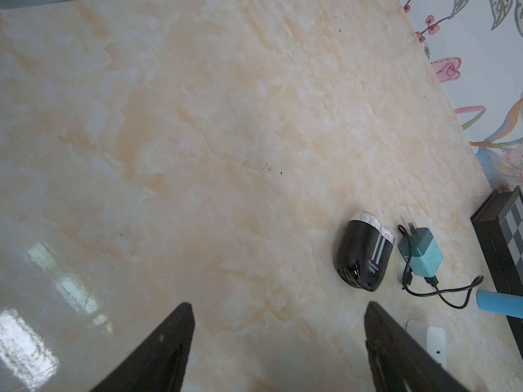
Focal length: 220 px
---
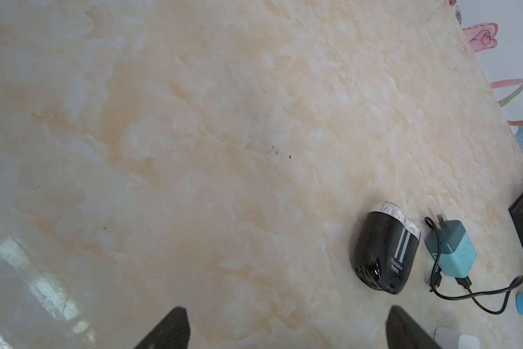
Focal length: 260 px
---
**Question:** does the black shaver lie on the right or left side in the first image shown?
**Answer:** Right.

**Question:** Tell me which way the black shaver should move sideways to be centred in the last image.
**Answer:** Left.

